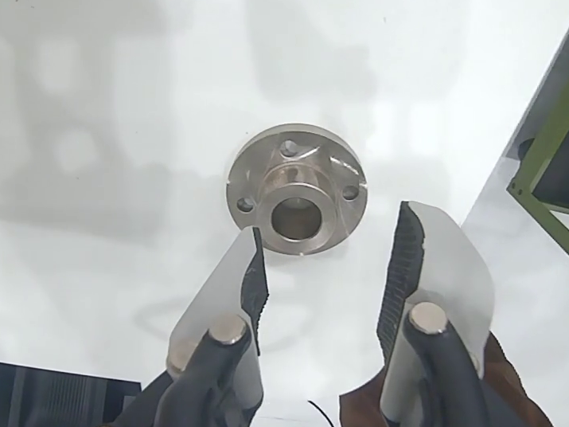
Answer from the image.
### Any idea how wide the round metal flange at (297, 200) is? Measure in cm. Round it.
Best guess: 5 cm.

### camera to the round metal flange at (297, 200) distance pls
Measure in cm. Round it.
It's roughly 15 cm from the lens.

